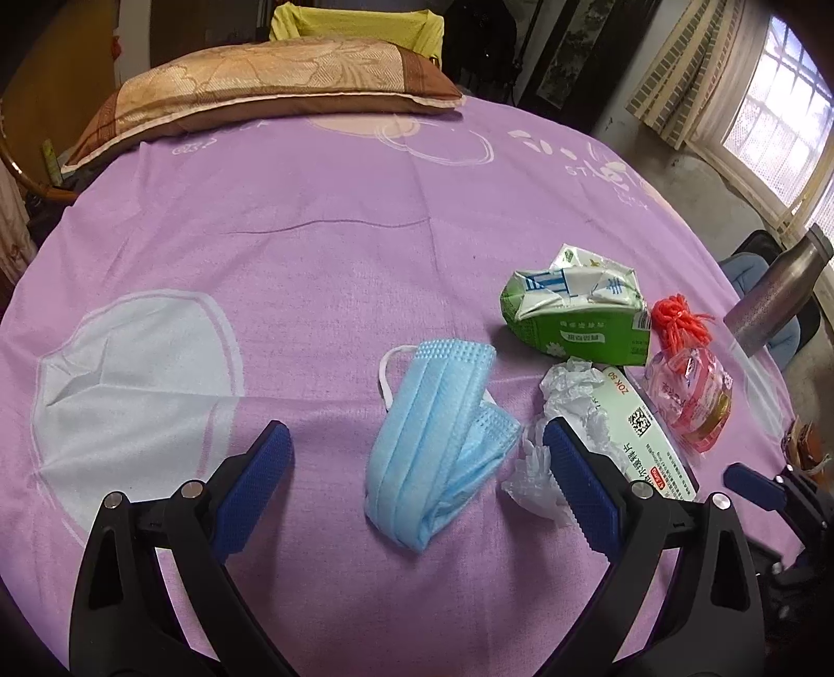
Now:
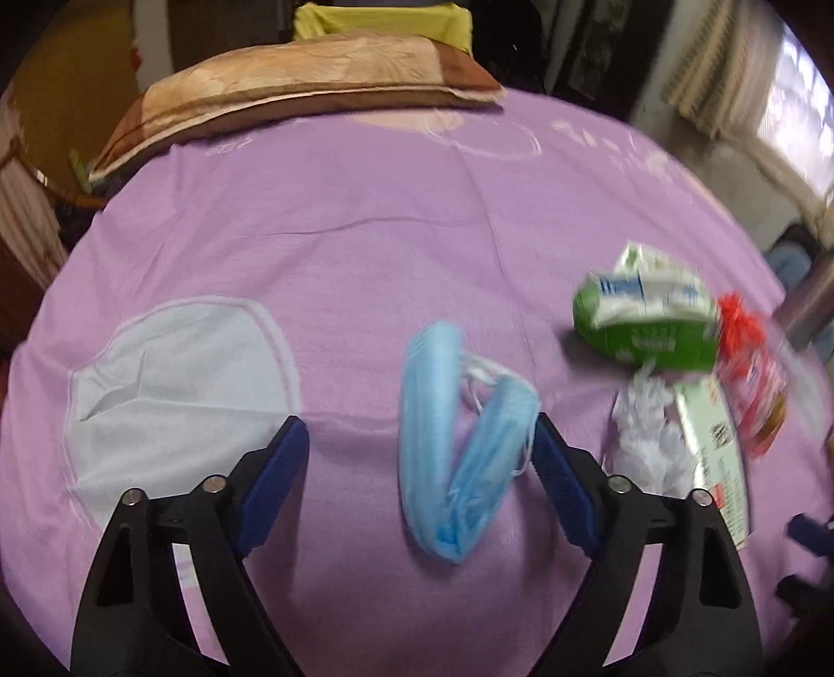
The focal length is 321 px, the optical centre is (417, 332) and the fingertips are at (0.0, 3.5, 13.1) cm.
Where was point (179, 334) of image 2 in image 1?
[139, 324]
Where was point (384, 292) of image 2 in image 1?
[325, 288]
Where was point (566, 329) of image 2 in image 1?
[498, 324]
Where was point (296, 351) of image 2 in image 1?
[242, 341]
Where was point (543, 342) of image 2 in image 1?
[473, 335]
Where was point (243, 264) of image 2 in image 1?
[199, 260]
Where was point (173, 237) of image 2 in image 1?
[137, 232]
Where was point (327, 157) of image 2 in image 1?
[284, 160]
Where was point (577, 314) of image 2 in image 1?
[503, 308]
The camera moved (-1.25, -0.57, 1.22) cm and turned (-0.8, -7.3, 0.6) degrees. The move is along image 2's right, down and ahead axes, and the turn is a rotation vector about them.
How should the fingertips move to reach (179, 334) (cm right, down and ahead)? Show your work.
Same point in image 1: (139, 324)
Lens distortion: too large to triangulate
Depth ≈ 13.7 cm
Right of the camera ≈ -12.7 cm
Down from the camera ≈ 0.1 cm
From the fingertips = (right, down, depth) − fingertips = (-12.7, 0.1, 13.7) − (0.0, 3.5, 13.1) = (-12.7, -3.4, 0.6) cm
Would closing now pinch that exact spot? no
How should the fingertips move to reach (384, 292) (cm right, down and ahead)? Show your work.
Same point in image 1: (325, 288)
Lens distortion: too large to triangulate
Depth ≈ 16.6 cm
Right of the camera = (x − centre x) × depth / focal length = (384 − 417) × 16.6 / 321 = -1.7 cm
Down from the camera = (y − centre y) × depth / focal length = (292 − 332) × 16.6 / 321 = -2.1 cm
From the fingertips = (right, down, depth) − fingertips = (-1.7, -2.1, 16.6) − (0.0, 3.5, 13.1) = (-1.7, -5.6, 3.5) cm
Would closing now pinch that exact spot? no
